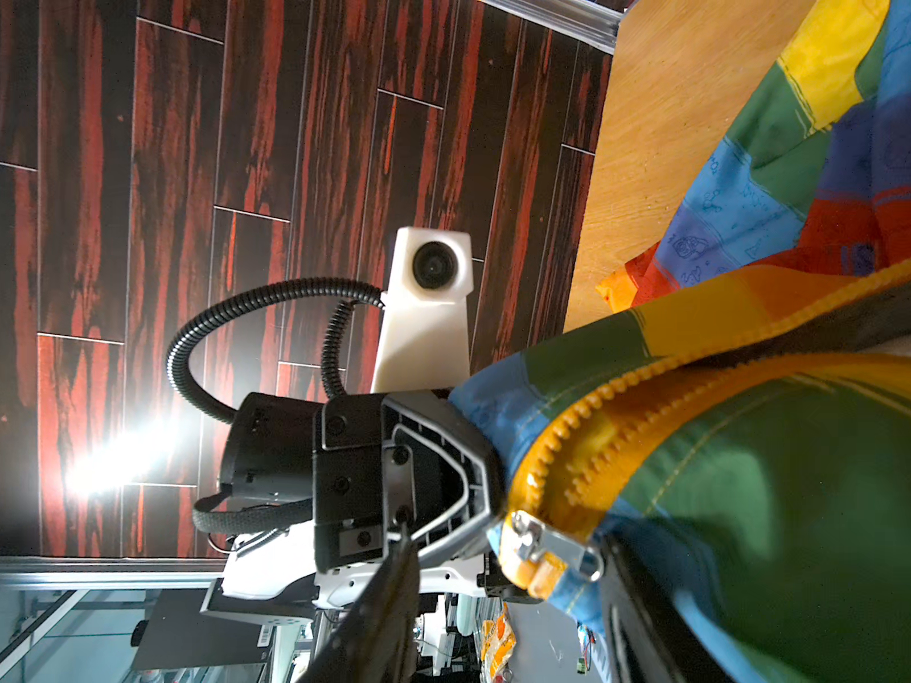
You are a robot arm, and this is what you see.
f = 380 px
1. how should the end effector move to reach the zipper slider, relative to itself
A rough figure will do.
Right 1 centimeter / up 1 centimeter / back 0 centimeters
